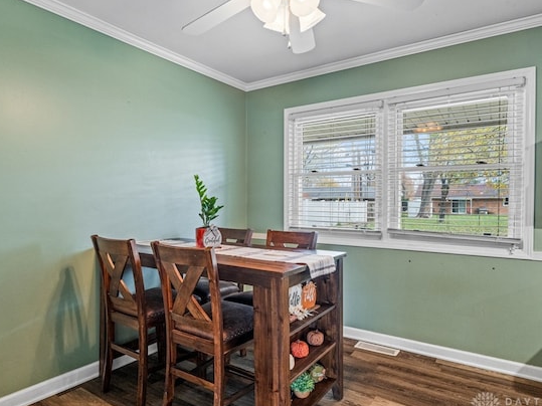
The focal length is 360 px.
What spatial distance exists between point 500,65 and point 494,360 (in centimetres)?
215

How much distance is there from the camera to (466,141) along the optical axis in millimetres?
2775

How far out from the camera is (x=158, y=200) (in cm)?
295

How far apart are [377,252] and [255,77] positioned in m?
2.12

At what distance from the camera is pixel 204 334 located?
71.0 inches

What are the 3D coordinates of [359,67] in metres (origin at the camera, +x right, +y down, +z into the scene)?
(0.79, -1.22, 3.23)

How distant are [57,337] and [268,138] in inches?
102

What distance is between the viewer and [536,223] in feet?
8.25

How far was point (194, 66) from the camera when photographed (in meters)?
3.26

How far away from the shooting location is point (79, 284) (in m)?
2.42

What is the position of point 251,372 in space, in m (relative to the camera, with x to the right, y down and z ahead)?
(-0.13, 1.11, 2.32)

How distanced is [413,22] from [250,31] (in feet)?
3.85

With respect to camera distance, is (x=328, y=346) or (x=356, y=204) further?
(x=356, y=204)

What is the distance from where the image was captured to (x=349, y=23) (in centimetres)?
256

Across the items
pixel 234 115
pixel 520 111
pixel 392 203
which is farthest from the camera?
pixel 234 115

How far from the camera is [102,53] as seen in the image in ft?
8.39

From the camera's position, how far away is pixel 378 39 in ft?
9.30

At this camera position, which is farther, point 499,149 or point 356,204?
point 356,204

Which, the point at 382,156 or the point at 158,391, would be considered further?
the point at 382,156

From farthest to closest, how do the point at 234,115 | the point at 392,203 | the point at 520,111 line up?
the point at 234,115
the point at 392,203
the point at 520,111

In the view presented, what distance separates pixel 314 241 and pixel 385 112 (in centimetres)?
137

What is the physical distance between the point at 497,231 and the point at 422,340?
1.03 metres

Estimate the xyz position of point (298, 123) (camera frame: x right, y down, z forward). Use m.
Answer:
(0.27, -0.81, 3.63)
